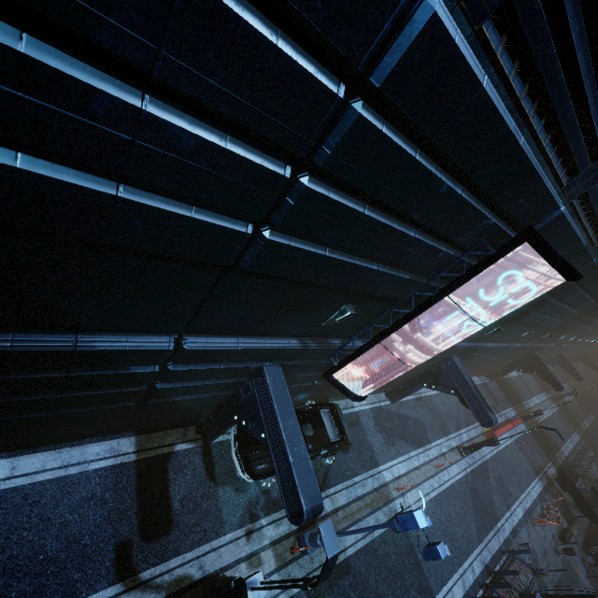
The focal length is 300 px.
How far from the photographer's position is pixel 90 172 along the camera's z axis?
2.86 metres

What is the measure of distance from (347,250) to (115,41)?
13.1ft

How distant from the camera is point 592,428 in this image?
136 feet

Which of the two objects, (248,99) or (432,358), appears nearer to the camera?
(248,99)

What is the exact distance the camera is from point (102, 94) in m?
2.32

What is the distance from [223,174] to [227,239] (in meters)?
0.96

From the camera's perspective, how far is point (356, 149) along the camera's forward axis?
3.49 m

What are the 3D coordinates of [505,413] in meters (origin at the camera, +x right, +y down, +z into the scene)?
(19.23, 10.64, 27.78)

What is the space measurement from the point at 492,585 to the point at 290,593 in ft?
36.8

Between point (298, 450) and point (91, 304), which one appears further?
point (298, 450)

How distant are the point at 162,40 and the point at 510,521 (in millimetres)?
26612

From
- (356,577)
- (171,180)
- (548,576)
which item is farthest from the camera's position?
(548,576)

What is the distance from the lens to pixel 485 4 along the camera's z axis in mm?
3072

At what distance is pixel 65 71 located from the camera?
2152 mm

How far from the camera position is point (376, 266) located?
5855mm

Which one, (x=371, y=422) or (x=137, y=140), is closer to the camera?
(x=137, y=140)

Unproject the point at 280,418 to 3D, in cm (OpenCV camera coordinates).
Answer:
(-45, 295, 741)

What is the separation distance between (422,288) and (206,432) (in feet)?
28.4

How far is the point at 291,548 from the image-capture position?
10359 mm

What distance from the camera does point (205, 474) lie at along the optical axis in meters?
10.2

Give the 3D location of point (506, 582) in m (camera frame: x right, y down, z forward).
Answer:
(9.58, 13.06, 13.77)

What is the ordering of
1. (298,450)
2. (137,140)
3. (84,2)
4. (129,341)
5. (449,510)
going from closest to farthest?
(84,2) < (137,140) < (129,341) < (298,450) < (449,510)

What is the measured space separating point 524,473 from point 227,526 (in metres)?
24.7
